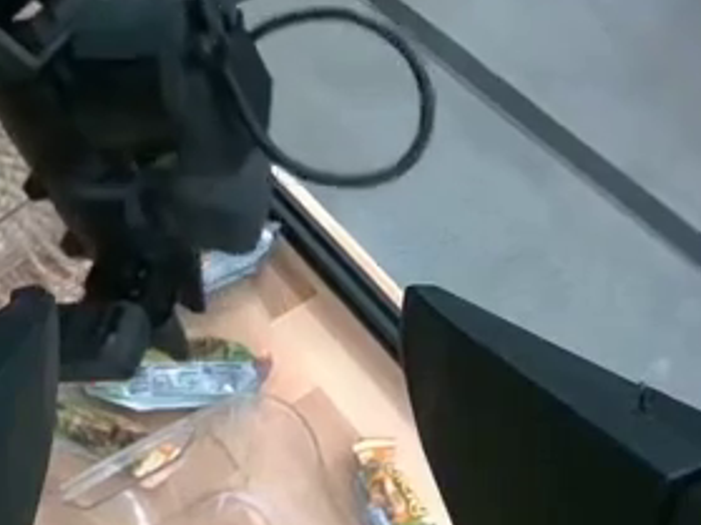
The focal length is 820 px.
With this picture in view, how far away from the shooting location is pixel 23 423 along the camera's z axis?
0.082 m

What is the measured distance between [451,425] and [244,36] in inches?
11.04

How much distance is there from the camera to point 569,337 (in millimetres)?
1663

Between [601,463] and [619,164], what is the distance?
198.0 centimetres

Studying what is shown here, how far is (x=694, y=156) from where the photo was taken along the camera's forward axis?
2020 millimetres

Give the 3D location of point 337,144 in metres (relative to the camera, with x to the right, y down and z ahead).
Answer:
(-0.034, -0.259, 1.811)

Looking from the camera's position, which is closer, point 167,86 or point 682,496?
point 682,496

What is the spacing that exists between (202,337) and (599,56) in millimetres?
1857

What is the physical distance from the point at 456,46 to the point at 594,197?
518 millimetres

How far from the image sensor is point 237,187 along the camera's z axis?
0.386 m

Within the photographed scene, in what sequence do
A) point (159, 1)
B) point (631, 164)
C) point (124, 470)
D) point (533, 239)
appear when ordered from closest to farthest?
point (159, 1) → point (124, 470) → point (533, 239) → point (631, 164)

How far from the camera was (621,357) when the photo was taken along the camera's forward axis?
5.453 feet

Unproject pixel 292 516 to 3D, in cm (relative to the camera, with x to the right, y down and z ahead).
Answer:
(-3.7, 14.8, 49.9)

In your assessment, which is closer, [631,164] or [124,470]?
[124,470]

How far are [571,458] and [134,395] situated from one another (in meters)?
0.444

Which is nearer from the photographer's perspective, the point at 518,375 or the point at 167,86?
the point at 518,375

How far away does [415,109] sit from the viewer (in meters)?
1.920

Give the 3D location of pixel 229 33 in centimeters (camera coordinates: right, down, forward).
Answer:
(-5.0, -9.6, 33.6)

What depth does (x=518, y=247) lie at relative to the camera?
5.789 feet

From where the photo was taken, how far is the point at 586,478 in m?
0.076

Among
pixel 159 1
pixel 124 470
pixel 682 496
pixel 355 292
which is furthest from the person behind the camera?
pixel 355 292

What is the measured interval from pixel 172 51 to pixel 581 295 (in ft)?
4.936

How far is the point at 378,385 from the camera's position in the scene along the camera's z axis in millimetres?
557
